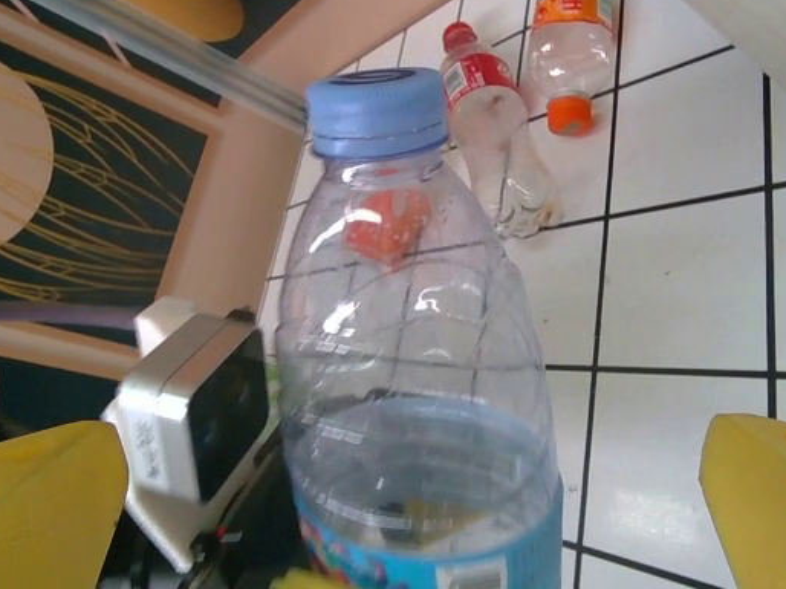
[request] Distance from the end of the fingers to the blue cap, please.
Options: 0.172 metres | 0.108 metres | 0.068 metres
[reply] 0.068 metres
[request] Distance from the end of the fingers to the bottle at pixel (513, 184), please.
Options: 0.403 metres | 0.569 metres | 0.286 metres | 0.802 metres
[reply] 0.403 metres
